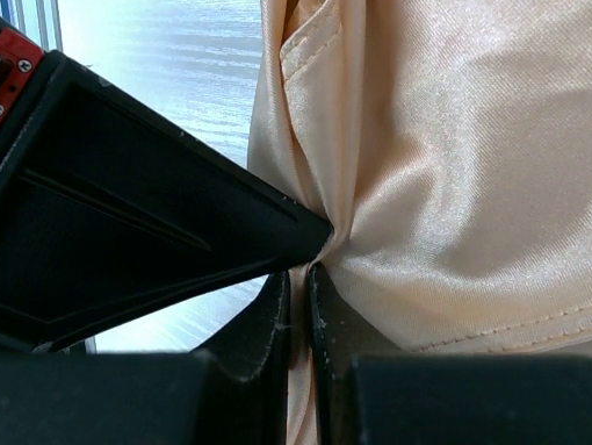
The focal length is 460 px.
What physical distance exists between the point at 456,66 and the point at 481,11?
0.50 inches

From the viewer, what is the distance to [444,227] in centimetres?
11.7

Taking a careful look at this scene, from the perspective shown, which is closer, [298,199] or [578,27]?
[578,27]

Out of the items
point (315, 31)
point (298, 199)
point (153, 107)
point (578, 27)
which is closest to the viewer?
point (578, 27)

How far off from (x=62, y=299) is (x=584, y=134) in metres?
0.123

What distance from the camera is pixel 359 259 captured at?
0.461 feet

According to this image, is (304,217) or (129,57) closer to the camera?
(304,217)

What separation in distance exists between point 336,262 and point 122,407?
116 millimetres

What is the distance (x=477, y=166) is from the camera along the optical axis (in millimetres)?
106

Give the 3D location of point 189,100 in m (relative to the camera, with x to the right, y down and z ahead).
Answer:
(-0.043, -0.050, 0.184)

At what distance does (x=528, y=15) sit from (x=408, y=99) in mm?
34

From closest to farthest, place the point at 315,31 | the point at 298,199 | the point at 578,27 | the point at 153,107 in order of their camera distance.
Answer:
the point at 578,27, the point at 315,31, the point at 298,199, the point at 153,107

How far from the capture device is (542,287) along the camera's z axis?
0.346 feet

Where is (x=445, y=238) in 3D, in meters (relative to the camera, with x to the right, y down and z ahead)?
(0.039, 0.004, 0.118)

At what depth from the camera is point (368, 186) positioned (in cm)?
13.1

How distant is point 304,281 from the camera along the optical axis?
144mm

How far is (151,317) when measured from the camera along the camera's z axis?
250mm

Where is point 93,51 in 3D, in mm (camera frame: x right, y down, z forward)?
(-102, -86, 228)

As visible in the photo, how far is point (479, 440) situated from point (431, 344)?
10.3cm

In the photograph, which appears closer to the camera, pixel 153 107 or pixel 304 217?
pixel 304 217

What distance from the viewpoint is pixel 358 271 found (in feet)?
0.463

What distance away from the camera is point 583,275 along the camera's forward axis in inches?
3.87

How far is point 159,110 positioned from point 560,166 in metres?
0.161
